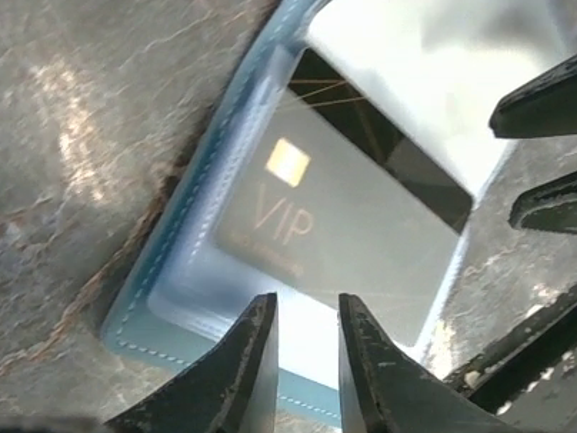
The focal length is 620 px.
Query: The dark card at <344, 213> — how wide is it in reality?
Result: 5 cm.
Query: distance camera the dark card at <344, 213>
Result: 17 cm.
